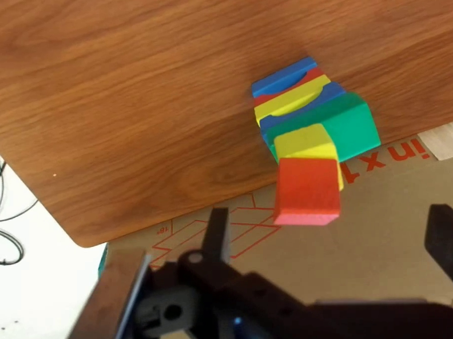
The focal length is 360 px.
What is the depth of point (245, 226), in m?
0.394
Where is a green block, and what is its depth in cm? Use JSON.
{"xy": [344, 114], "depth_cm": 20.7}
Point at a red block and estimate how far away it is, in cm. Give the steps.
Pixel: (309, 200)
Endpoints: (307, 158), (307, 225)
Size in the image = 225 - 158 = 67 px
Real size ≈ 3.4 cm
Depth = focal length · real size / size in the image = 360 · 3.4 / 67 = 18.3 cm
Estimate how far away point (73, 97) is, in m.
0.331
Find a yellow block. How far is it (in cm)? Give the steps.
Pixel: (302, 95)
Endpoints: (256, 117), (324, 85)
Size in the image = √((324 - 256)² + (117 - 85)²) = 75 px
Real size ≈ 5.5 cm
Depth = focal length · real size / size in the image = 360 · 5.5 / 75 = 26.4 cm
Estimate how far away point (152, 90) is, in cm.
33.4
